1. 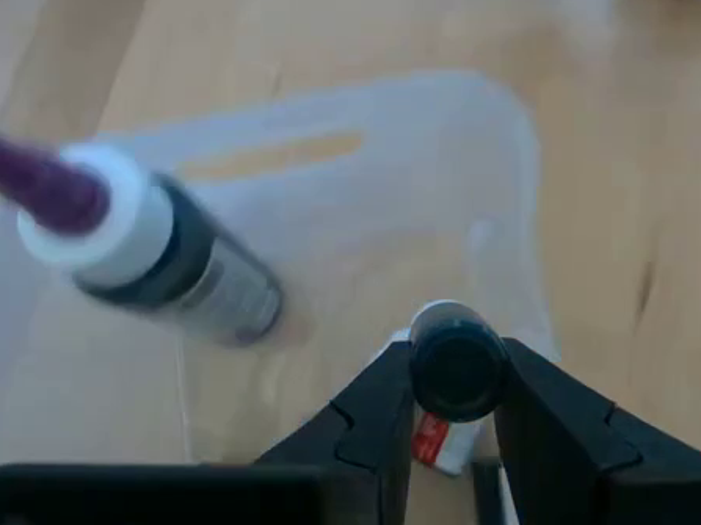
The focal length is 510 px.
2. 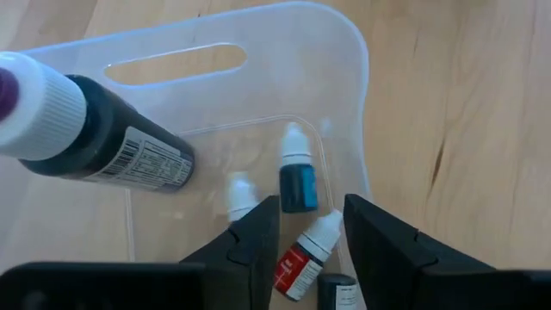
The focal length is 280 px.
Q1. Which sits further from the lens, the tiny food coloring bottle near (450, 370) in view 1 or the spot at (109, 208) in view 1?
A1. The farther one is the spot at (109, 208) in view 1.

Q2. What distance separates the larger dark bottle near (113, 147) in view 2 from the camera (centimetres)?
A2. 9 cm, roughly.

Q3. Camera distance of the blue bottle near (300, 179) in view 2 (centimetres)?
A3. Approximately 15 cm.

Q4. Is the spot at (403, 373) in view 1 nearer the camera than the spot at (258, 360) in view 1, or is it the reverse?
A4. The spot at (403, 373) in view 1, it seems.

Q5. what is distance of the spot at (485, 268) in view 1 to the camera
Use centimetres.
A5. The depth is 20 cm.

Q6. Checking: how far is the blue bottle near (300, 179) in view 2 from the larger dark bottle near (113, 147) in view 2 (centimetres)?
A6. 9 cm or so.

